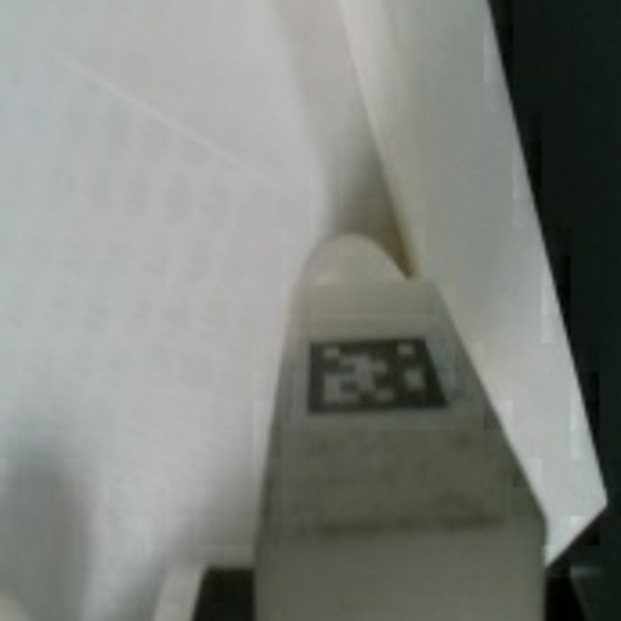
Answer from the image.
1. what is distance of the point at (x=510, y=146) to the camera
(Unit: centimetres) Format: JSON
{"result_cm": 12.7}
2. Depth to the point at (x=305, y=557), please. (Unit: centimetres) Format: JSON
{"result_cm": 6.1}
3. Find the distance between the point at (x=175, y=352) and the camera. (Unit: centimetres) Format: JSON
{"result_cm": 15.6}
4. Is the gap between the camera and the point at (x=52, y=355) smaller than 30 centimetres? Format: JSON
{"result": true}
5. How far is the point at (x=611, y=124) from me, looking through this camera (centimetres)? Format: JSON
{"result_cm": 15.2}
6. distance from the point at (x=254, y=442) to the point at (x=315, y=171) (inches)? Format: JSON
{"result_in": 1.8}
